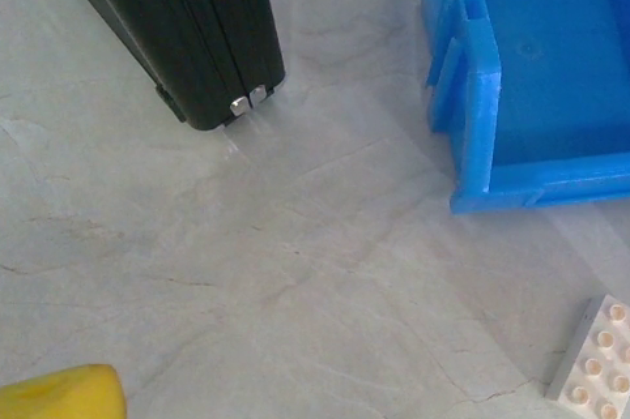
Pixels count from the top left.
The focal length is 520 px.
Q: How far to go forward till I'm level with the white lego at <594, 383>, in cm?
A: about 12.3cm
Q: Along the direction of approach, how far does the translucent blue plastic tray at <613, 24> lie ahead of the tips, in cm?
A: about 29.6cm
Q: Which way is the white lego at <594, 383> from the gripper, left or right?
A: right
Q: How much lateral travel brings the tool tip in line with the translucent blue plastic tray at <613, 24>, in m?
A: 0.162m to the right
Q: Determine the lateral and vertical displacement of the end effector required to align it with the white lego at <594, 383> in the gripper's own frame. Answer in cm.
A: 11.0cm to the right; 12.5cm down
